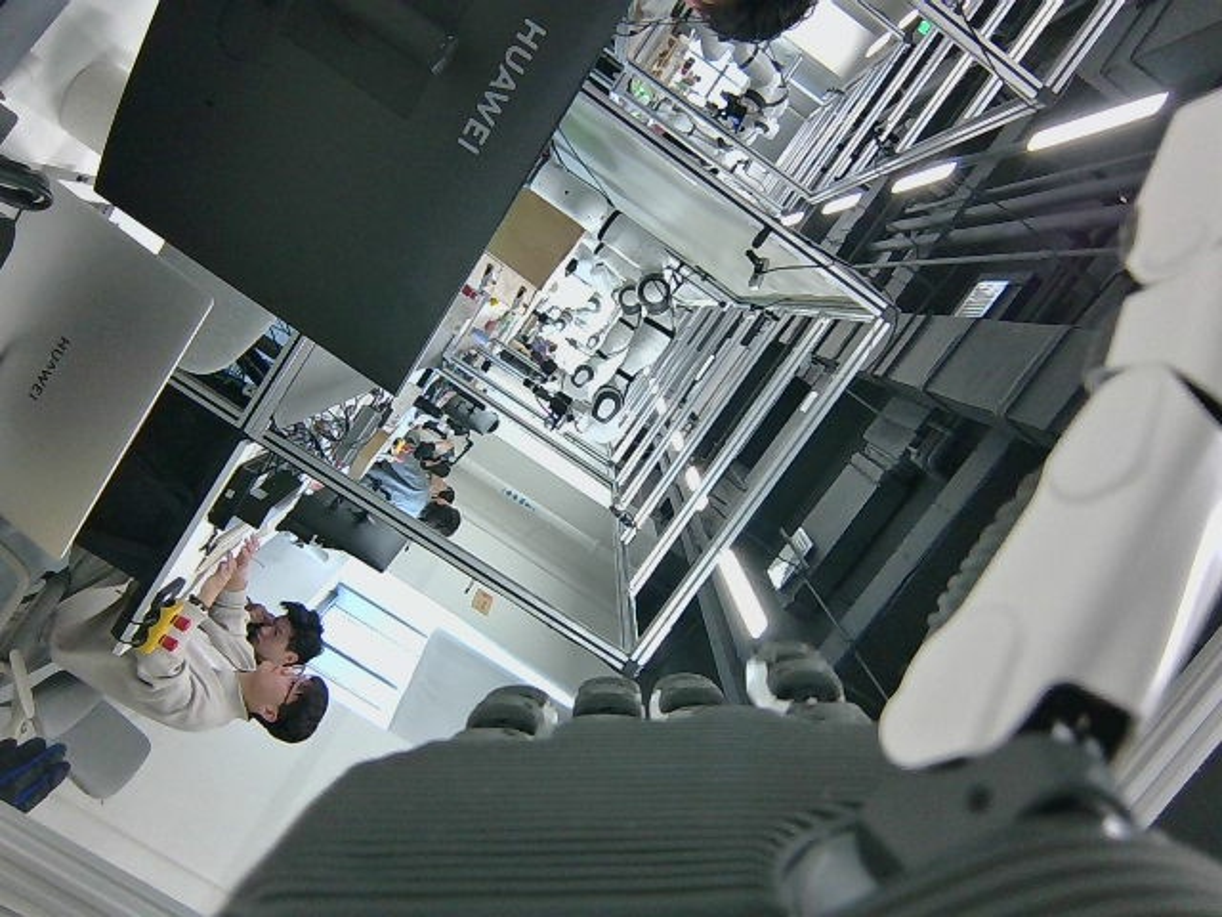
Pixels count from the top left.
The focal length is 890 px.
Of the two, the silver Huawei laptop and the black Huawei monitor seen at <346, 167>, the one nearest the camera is the black Huawei monitor.
